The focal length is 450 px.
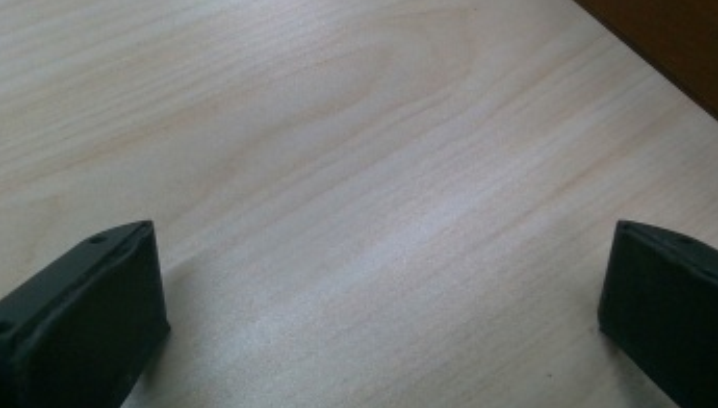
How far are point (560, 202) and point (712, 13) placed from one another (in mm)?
62

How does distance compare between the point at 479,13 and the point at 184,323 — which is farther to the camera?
the point at 479,13

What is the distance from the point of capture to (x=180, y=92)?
4.96 inches

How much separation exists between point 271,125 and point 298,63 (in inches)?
0.92

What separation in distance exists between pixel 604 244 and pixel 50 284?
11.5 centimetres

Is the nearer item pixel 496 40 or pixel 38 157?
pixel 38 157

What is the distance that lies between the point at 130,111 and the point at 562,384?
0.416 ft

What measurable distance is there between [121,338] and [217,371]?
0.030 metres

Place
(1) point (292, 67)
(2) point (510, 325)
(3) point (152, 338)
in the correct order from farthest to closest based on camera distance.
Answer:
1. (1) point (292, 67)
2. (2) point (510, 325)
3. (3) point (152, 338)

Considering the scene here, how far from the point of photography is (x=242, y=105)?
125mm

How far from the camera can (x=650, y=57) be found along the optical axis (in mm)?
138

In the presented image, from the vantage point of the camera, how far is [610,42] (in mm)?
142

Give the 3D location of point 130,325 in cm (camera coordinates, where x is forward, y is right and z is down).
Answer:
(7.1, -3.7, 2.0)

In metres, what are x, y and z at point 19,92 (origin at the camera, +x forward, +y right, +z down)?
(0.122, -0.096, -0.032)

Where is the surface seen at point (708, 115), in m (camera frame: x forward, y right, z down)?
(0.131, 0.097, -0.025)

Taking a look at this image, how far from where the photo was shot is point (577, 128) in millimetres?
127

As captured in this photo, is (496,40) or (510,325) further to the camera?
(496,40)

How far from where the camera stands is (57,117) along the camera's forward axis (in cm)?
12.0

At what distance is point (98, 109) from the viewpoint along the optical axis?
0.122 meters

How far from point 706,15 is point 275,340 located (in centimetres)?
13.5

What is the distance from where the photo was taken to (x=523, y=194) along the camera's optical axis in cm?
11.7

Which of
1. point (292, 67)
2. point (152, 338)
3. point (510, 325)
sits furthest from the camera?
point (292, 67)

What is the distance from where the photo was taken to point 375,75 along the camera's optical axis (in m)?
0.132
